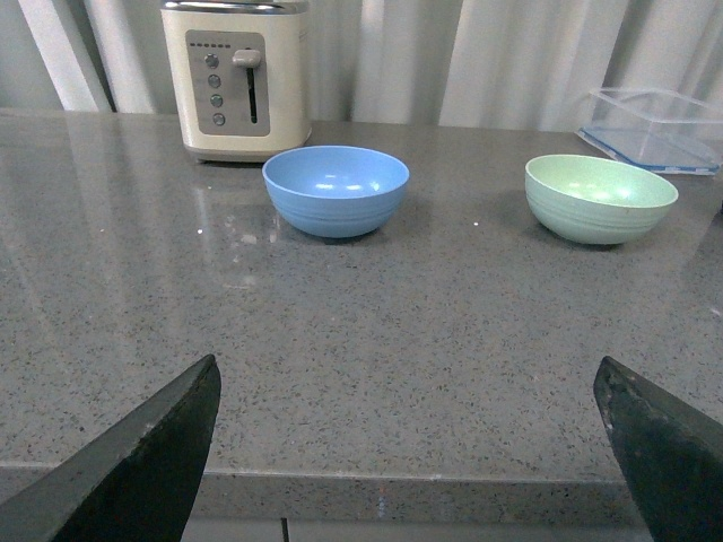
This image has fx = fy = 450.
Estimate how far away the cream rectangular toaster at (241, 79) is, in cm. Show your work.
True size ≈ 15.5 cm
Edge pixels: (173, 82), (308, 77)
Size in the image = sqrt((308 - 173)^2 + (82 - 77)^2) = 135 px
Depth = focal length * true size / size in the image = 450 * 15.5 / 135 = 51.7 cm
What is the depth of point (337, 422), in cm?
24.6
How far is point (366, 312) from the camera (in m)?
0.329
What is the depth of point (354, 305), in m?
0.335
